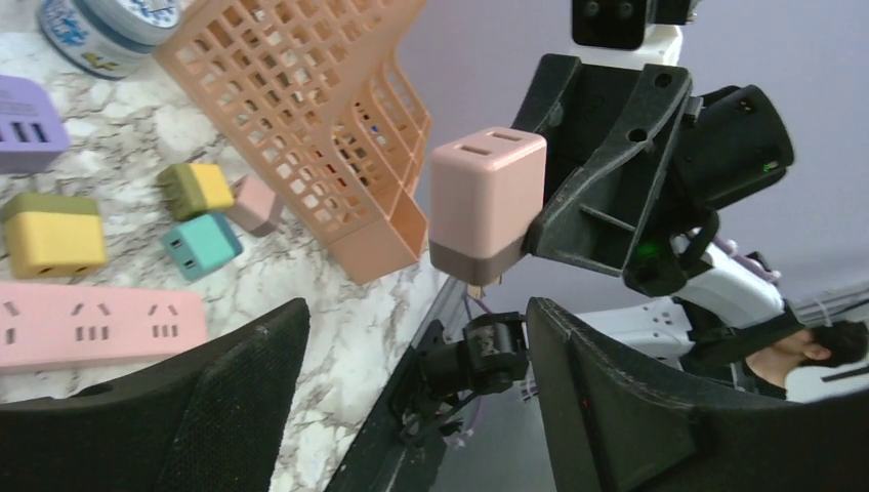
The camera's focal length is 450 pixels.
Query: If the purple power strip at (34,138) tows the plug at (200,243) behind it, which way is the pair heading in the image, left or right?
[1] left
[2] right
Result: 1
Query: If a laser dot intended for the purple power strip at (34,138) fell on the plug, would the dot be off to the left or right of where it should be?
[1] right
[2] left
Result: 1
Query: On a round trip from its current spot to the pink power strip at (71,325) and back, does the gripper's return leg head left in the camera view?
[1] yes
[2] no
Result: 2
